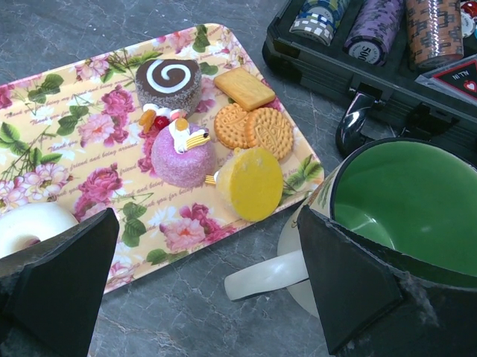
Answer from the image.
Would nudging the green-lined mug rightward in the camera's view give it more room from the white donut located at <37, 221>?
yes
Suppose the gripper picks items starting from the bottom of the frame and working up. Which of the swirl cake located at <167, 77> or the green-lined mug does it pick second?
the swirl cake
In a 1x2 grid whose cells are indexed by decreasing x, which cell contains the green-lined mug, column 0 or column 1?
column 0
